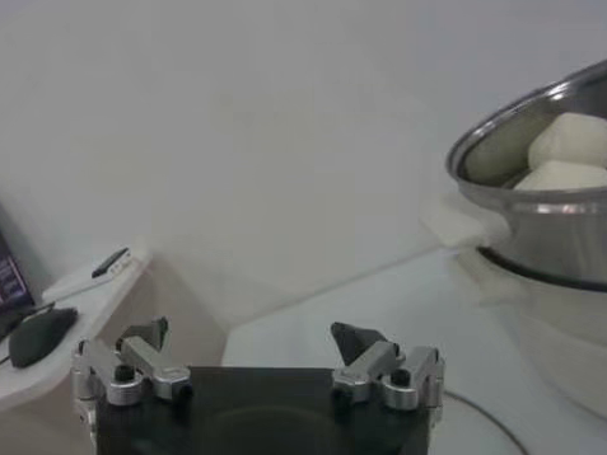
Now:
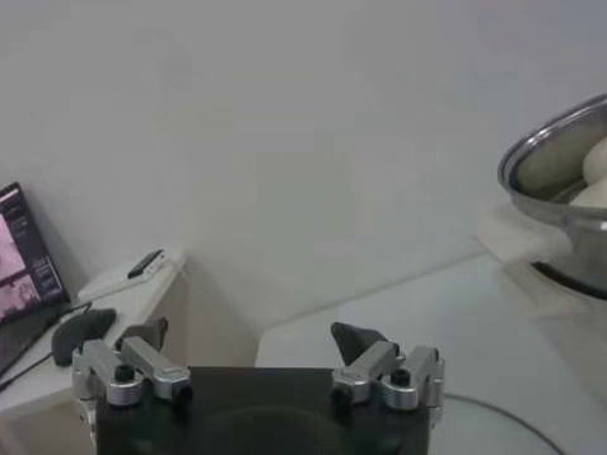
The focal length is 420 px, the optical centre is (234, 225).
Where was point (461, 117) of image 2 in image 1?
[418, 112]
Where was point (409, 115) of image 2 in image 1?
[368, 109]
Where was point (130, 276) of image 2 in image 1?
[94, 275]
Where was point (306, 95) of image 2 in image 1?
[267, 91]
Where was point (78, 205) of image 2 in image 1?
[40, 204]
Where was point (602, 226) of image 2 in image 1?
[539, 209]
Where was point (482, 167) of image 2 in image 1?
[440, 160]
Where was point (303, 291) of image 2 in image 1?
[270, 287]
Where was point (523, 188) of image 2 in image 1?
[471, 177]
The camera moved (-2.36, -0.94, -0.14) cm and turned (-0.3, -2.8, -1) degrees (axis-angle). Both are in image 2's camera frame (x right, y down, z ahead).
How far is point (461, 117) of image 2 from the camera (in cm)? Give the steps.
Same point in image 1: (418, 112)
Lens distortion: small
Corrected for the turn = (418, 112) rotated by (0.3, 2.8, 1) degrees = (445, 110)
Disparity in x = 445 − 461 = -16 px
Pixels from centre = 445 − 234 = 211 px
Depth = (focal length × move right − pixels from centre × move ahead) ÷ disparity = (420 × (-2.36) − 211 × (-0.14)) ÷ (-16) = (-991.2 − (-29.54)) ÷ (-16) = -961.66 ÷ (-16) = 60.1 cm
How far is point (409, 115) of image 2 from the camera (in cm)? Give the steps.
Same point in image 1: (368, 109)
Lens distortion: small
Corrected for the turn = (368, 109) rotated by (0.3, 2.8, 1) degrees = (393, 107)
Disparity in x = 393 − 409 = -16 px
Pixels from centre = 393 − 234 = 159 px
Depth = (focal length × move right − pixels from centre × move ahead) ÷ disparity = (420 × (-2.36) − 159 × (-0.14)) ÷ (-16) = (-991.2 − (-22.26)) ÷ (-16) = -968.94 ÷ (-16) = 60.6 cm
